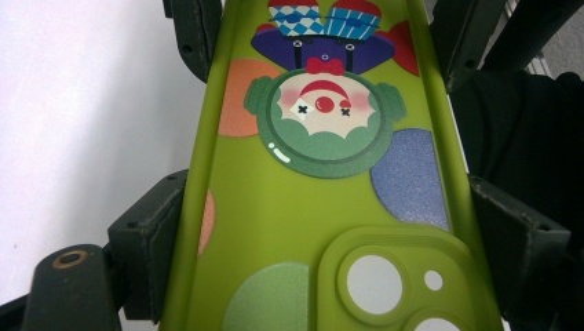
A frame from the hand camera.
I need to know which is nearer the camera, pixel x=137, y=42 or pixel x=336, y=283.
pixel x=336, y=283
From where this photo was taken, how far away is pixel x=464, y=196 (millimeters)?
72
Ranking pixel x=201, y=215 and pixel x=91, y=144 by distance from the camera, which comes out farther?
pixel x=91, y=144
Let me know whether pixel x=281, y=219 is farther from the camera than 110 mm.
No
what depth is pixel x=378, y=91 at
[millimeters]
87
